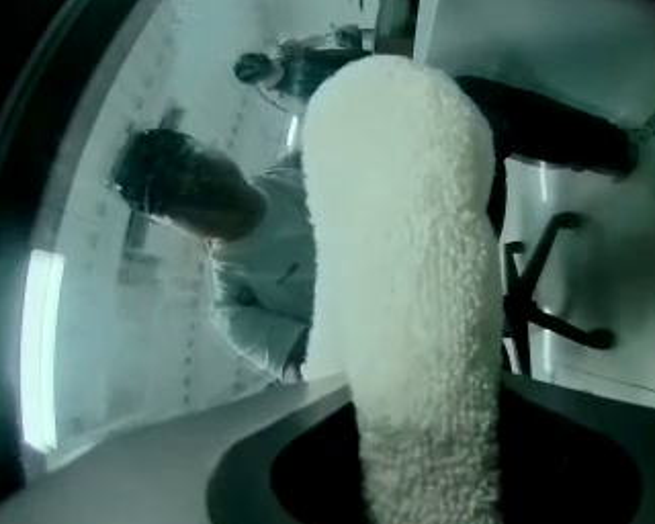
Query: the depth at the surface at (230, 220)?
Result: 22.7 in
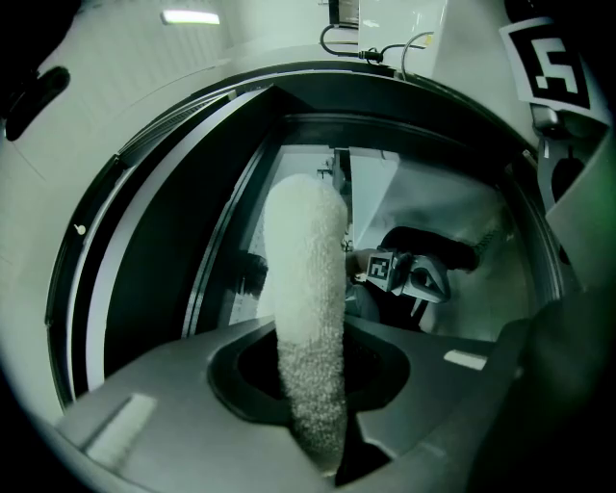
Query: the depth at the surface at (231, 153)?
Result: 6.7 in
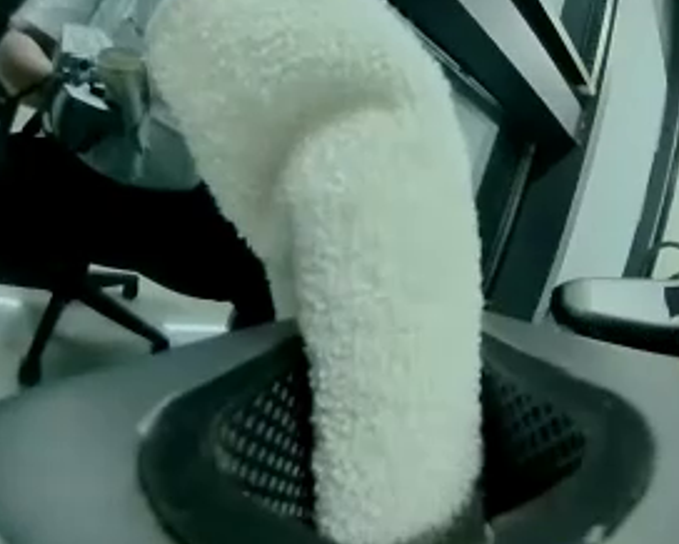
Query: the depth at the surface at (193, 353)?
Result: 3.5 in
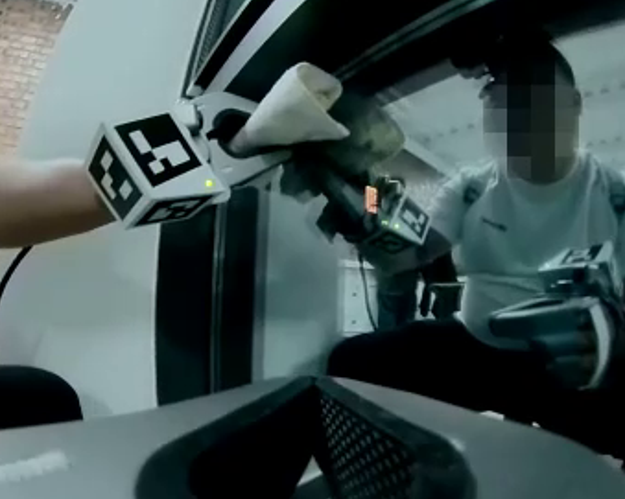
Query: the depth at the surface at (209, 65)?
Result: 15.6 in
